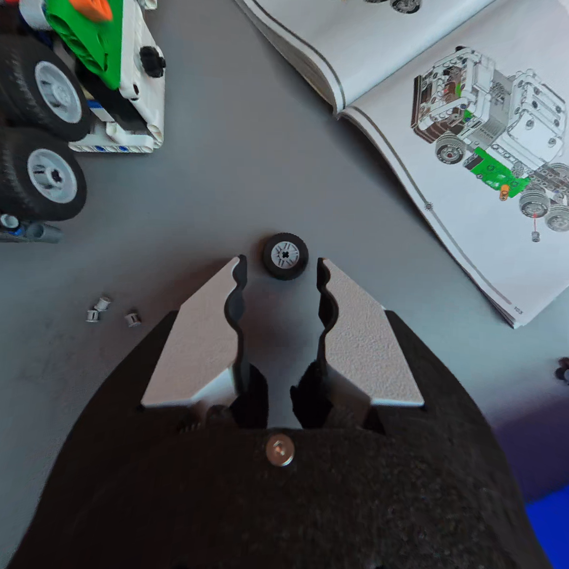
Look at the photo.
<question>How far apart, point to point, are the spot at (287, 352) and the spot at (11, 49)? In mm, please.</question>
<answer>172 millimetres.</answer>
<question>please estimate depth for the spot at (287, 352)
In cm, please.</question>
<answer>15.9 centimetres.</answer>
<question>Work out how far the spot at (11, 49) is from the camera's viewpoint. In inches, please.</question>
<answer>3.0 inches.</answer>
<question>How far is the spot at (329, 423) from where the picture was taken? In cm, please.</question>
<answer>5.8 centimetres.</answer>
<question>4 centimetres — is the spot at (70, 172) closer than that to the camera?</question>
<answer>Nope.</answer>
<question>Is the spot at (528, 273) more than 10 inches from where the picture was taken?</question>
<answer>Nope.</answer>
